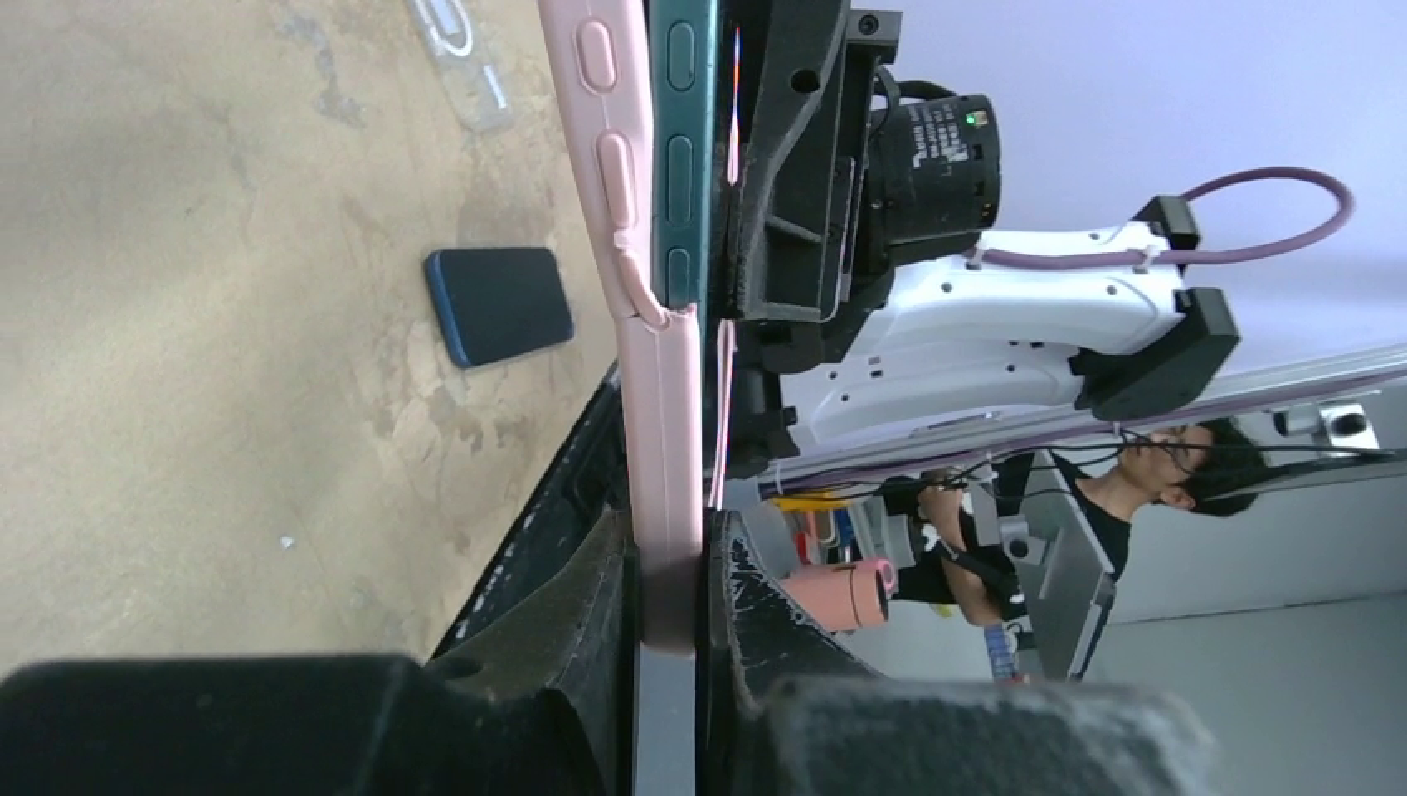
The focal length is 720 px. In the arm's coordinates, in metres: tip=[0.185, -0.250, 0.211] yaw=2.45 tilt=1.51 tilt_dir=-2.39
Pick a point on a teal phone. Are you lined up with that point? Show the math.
Teal phone: at (676, 241)
Where the gripper would land if it went straight down: (71, 638)
Offset right in the picture ≈ -0.064 m (measured in the arm's xy plane; from this camera angle, the point appears right of the landing spot)
Offset up in the picture ≈ 0.007 m
Picture right, in the arm's axes = (cos(yaw), sin(yaw)) = (cos(2.45), sin(2.45)) = (-0.770, 0.638)
Picture up, in the arm's axes = (-sin(yaw), cos(yaw)) = (-0.638, -0.770)
Move = offset right × picture right + offset up × picture up = -0.064 × (-0.770, 0.638) + 0.007 × (-0.638, -0.770) = (0.045, -0.046) m
New position = tip + move = (0.185, -0.250) + (0.045, -0.046) = (0.230, -0.296) m
Distance to move = √(0.045² + (-0.046)²) = 0.064 m
Lined up (within 0.02 m)? 0.064 ≥ 0.02, so no
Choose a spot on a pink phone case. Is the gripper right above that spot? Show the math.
Pink phone case: at (608, 67)
Where the gripper would land if it went straight down: (71, 638)
Offset right in the picture ≈ -0.085 m (measured in the arm's xy plane; from this camera angle, the point appears right of the landing spot)
Offset up in the picture ≈ 0.012 m
Picture right, in the arm's axes = (cos(yaw), sin(yaw)) = (cos(2.45), sin(2.45)) = (-0.770, 0.638)
Picture up, in the arm's axes = (-sin(yaw), cos(yaw)) = (-0.638, -0.770)
Move = offset right × picture right + offset up × picture up = -0.085 × (-0.770, 0.638) + 0.012 × (-0.638, -0.770) = (0.058, -0.063) m
New position = tip + move = (0.185, -0.250) + (0.058, -0.063) = (0.243, -0.313) m
Distance to move = √(0.058² + (-0.063)²) = 0.086 m
Lined up (within 0.02 m)? 0.086 ≥ 0.02, so no
